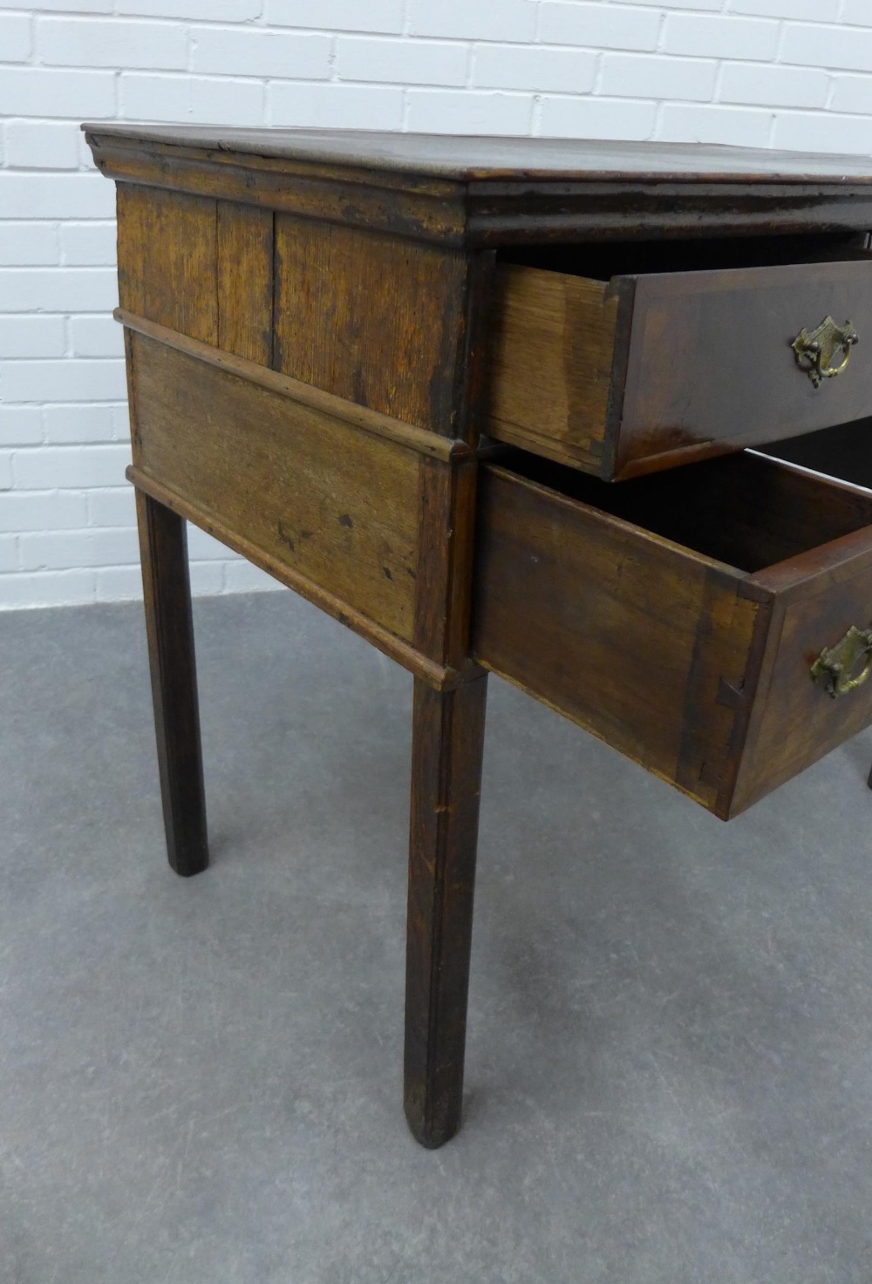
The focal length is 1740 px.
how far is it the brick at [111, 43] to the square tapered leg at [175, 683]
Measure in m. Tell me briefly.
0.96 metres or so.
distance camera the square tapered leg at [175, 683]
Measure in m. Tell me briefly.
1.91 metres or so.
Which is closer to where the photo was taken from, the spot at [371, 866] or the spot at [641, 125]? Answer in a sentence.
The spot at [371, 866] is closest.
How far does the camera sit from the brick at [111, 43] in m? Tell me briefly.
Looks like 2.33 metres.
